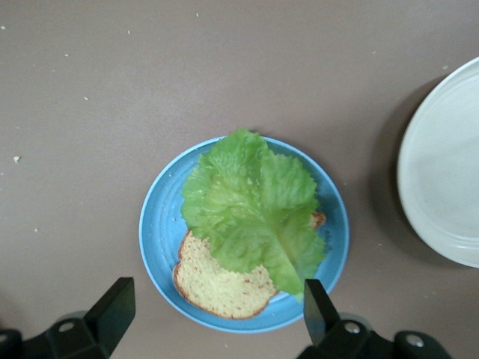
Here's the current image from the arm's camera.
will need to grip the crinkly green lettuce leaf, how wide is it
146 millimetres
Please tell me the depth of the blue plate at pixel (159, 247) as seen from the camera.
291 millimetres
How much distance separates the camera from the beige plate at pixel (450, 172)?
274 millimetres
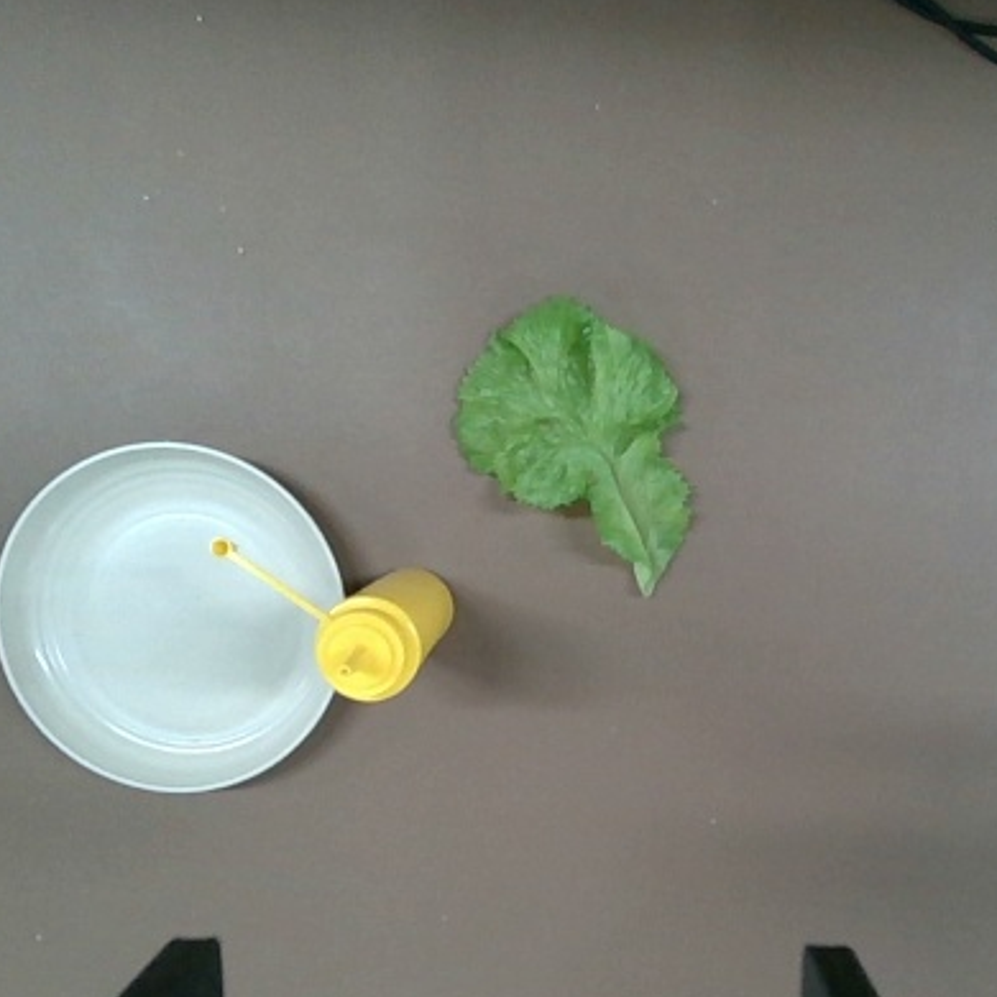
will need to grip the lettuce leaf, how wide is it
146 millimetres
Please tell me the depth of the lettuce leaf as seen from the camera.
553 millimetres
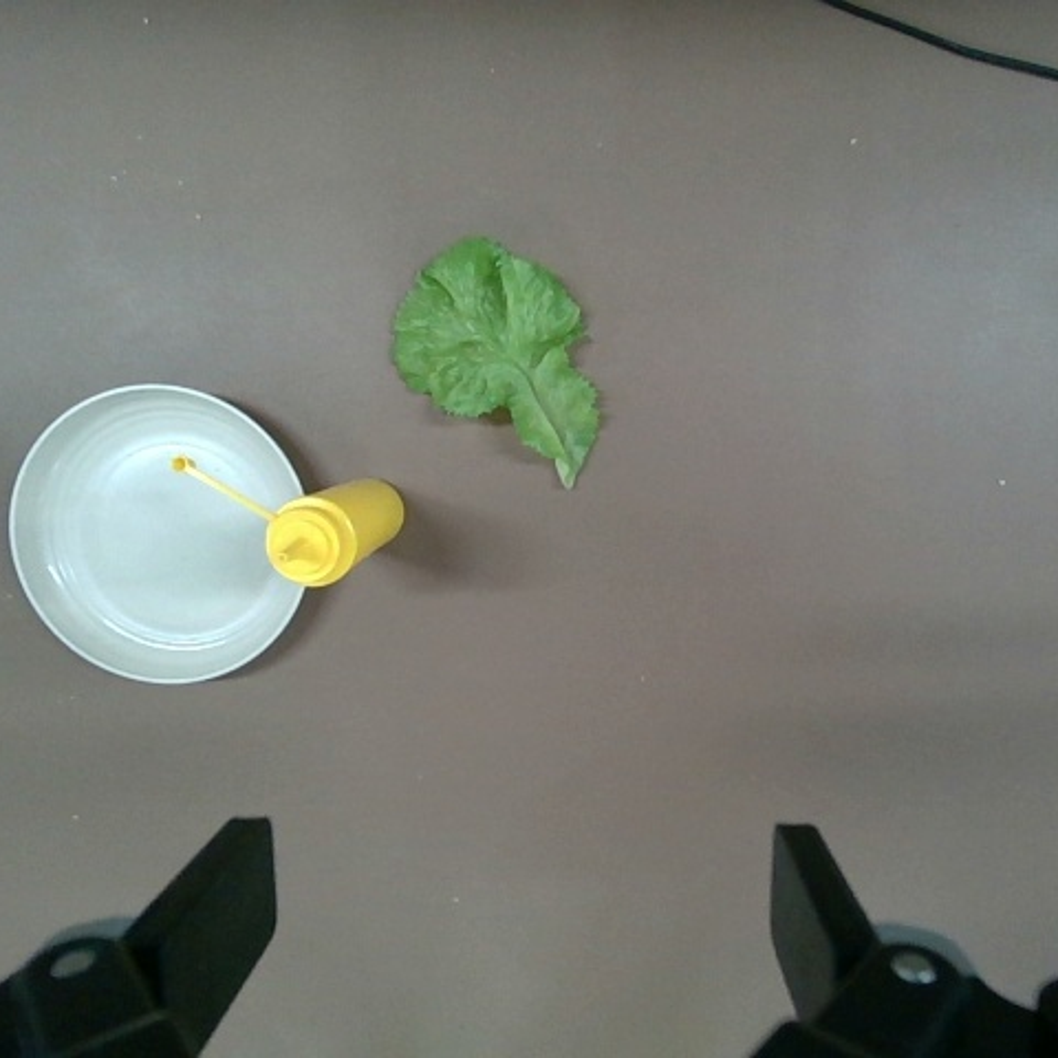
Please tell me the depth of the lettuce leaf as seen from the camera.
556 millimetres
